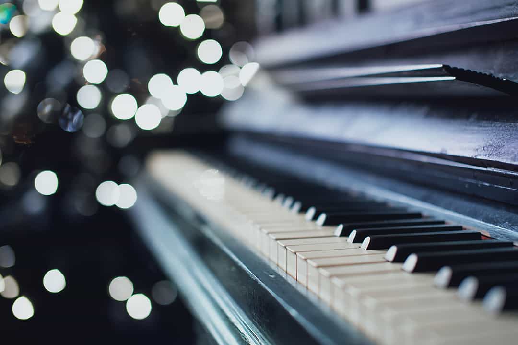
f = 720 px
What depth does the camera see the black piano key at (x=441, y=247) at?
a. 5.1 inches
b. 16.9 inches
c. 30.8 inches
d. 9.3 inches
b
